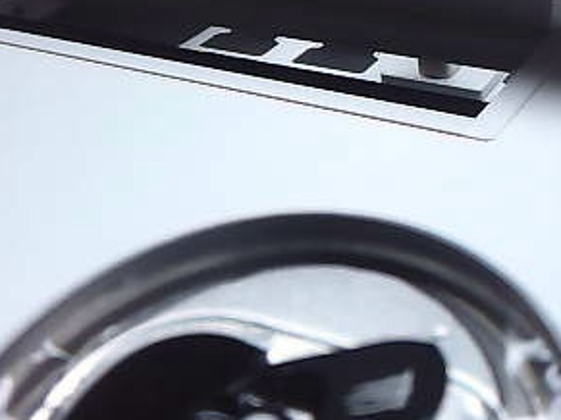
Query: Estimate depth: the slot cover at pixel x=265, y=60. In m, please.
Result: roughly 0.460 m
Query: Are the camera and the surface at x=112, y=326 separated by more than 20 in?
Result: no
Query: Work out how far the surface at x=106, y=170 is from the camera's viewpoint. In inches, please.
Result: roughly 15.7 in
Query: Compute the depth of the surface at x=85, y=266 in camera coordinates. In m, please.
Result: roughly 0.343 m
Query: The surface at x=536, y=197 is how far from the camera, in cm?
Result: roughly 32.3 cm
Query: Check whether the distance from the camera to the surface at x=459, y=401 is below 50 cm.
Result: yes
